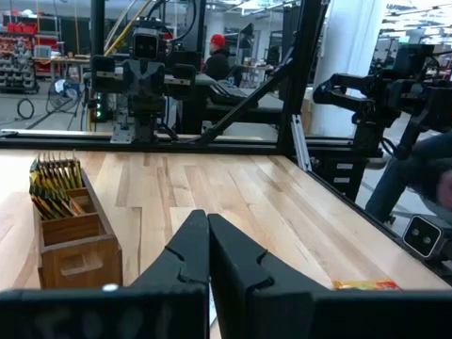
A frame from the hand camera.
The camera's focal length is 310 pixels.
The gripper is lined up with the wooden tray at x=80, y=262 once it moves 118mm left and 143mm down.
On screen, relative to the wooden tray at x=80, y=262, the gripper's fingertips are higher.
